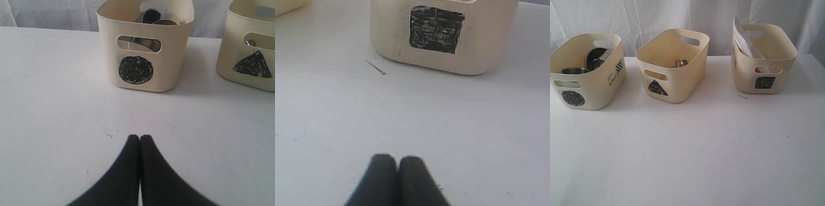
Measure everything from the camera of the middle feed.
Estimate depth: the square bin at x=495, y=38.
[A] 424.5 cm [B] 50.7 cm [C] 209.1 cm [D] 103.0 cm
B

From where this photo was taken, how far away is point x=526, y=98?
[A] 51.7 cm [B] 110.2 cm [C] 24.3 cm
A

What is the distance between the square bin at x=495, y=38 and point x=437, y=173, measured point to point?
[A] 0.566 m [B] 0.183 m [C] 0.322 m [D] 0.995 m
B

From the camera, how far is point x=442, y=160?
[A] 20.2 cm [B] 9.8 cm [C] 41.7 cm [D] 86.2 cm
C

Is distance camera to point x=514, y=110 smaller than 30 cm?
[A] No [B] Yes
A

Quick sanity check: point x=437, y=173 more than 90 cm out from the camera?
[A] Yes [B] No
B

